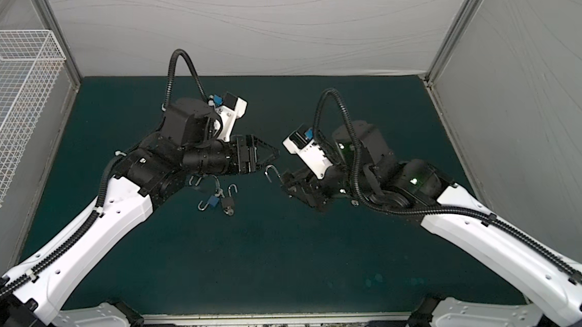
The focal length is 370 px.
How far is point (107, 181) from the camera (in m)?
0.506
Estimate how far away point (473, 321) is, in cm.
57.5
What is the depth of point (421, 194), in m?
0.506
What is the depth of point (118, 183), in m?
0.511
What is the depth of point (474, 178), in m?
1.061
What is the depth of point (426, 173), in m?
0.529
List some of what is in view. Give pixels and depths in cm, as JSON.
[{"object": "dark padlock", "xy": [228, 208], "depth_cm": 94.2}]
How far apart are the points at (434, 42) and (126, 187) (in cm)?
106.5
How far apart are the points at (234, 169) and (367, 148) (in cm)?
21.5
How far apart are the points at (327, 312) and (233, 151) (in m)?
0.440
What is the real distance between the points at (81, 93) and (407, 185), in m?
1.041
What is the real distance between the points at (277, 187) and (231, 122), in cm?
16.9
